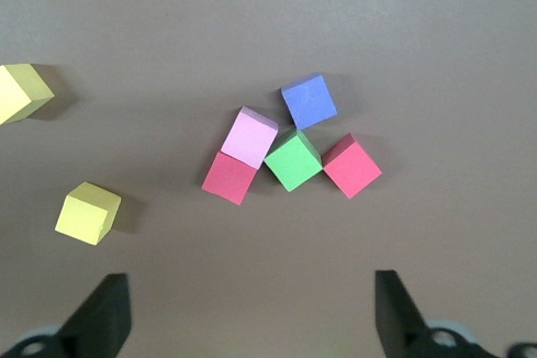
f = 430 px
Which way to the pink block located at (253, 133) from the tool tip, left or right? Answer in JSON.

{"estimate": "left"}

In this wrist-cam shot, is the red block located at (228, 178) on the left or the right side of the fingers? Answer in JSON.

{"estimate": "left"}

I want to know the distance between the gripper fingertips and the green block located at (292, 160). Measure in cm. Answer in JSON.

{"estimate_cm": 42.6}

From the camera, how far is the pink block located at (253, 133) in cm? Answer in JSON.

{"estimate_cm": 58.4}

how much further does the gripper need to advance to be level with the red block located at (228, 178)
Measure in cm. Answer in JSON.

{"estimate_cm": 43.0}

